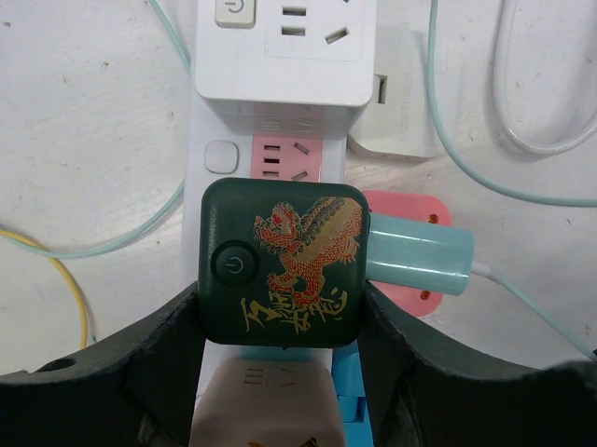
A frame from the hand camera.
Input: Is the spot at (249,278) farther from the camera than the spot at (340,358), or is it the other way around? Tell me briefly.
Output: The spot at (340,358) is the farther one.
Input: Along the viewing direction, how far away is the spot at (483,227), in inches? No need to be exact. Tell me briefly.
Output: That's 8 in.
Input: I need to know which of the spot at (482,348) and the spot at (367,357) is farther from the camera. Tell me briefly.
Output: That would be the spot at (482,348).
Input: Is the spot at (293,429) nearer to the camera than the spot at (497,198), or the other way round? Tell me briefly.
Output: The spot at (293,429) is closer to the camera.
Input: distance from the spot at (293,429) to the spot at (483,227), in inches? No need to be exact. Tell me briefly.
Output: roughly 6 in
